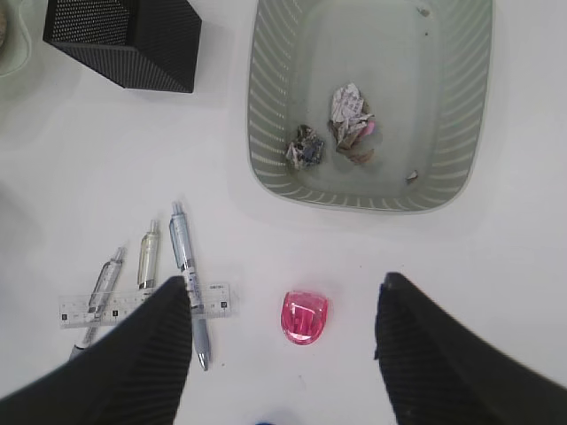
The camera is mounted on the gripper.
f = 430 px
3D distance between the grey pen at <178, 225> and the pink sharpener at <304, 312>: 13.6cm.
distance camera to the grey pen at <178, 225>: 39.2cm.
width across the pink sharpener: 3.6cm.
